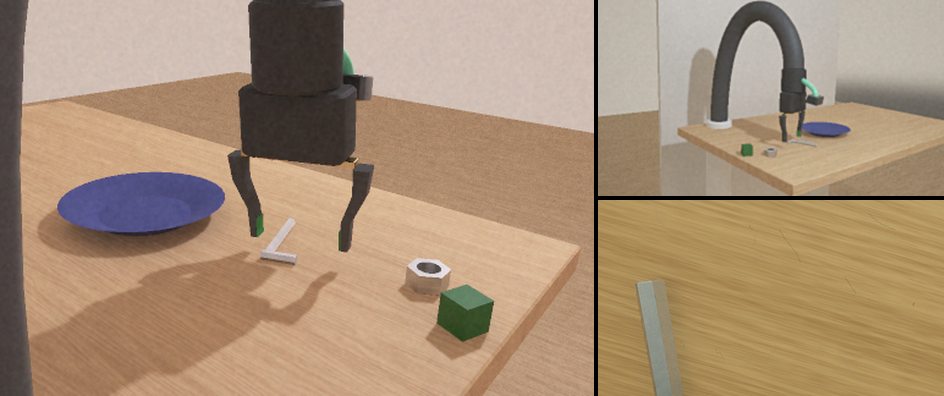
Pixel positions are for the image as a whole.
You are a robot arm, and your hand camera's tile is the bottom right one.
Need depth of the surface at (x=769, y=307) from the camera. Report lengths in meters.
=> Approx. 0.136 m.
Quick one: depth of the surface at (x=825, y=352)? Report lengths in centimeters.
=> Approx. 13.6 cm.
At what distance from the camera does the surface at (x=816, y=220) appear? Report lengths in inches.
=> Approx. 5.2 in.
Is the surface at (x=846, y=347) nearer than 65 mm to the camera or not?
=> No.
